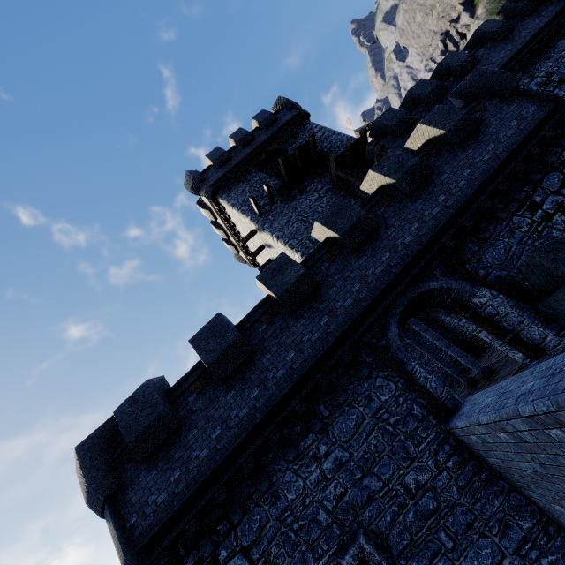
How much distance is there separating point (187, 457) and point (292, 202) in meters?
15.2

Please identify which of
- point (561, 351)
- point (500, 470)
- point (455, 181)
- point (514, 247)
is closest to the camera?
point (500, 470)

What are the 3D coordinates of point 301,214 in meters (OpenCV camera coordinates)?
(1.21, -4.30, 18.00)

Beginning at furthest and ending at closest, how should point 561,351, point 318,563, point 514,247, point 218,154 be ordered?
1. point 218,154
2. point 514,247
3. point 561,351
4. point 318,563

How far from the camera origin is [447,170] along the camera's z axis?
34.1 feet

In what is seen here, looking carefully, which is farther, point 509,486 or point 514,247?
point 514,247

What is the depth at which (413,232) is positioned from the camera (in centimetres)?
950

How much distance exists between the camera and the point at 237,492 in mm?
7617

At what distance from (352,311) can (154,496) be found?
7534 millimetres

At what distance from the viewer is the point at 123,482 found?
8.02m

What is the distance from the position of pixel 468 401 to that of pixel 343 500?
3.87 meters

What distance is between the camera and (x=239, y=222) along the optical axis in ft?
70.2

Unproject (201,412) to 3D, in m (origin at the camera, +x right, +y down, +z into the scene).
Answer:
(-2.40, 3.87, 8.41)

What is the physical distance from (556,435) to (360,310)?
5477 mm

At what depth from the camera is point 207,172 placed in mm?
21984

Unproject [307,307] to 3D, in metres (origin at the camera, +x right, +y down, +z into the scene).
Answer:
(0.82, 0.82, 9.17)

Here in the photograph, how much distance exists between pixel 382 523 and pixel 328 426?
2.29 meters

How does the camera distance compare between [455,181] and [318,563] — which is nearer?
[318,563]

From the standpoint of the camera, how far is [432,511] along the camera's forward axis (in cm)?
645

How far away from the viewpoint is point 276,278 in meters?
9.40

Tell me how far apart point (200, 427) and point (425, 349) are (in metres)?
13.6

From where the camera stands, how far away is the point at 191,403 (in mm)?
8641
